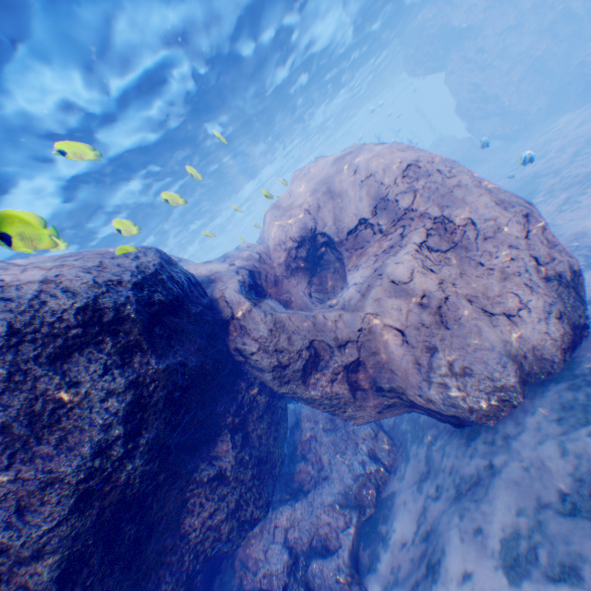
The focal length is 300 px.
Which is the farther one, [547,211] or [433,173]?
[547,211]

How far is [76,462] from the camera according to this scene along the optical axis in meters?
3.03

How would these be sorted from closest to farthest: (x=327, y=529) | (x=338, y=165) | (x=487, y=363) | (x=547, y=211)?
(x=487, y=363) → (x=327, y=529) → (x=338, y=165) → (x=547, y=211)

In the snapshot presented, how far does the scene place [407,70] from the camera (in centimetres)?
2659

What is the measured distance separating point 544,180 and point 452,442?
51.4 ft

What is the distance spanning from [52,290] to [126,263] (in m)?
0.90

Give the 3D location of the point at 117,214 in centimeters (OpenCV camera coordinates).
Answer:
(-1006, -457, 1672)

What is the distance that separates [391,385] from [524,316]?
231 cm

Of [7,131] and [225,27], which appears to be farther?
[225,27]

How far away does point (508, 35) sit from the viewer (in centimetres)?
2156

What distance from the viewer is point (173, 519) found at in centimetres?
418

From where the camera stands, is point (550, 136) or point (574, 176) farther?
point (550, 136)

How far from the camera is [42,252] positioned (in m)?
14.5

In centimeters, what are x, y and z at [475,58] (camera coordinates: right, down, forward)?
(1387, -1829, 2281)

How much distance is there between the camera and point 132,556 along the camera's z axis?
3.56 metres

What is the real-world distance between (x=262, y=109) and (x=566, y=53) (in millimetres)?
21933

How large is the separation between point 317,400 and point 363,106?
145 ft

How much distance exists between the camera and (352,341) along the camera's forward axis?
5395 mm

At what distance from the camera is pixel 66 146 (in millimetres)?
3951

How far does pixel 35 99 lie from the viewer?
7.95m

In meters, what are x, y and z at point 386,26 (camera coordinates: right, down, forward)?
(6.48, -19.17, 21.05)

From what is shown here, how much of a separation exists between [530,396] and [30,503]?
19.9 ft

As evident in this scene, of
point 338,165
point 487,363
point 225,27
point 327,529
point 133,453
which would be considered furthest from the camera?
point 225,27
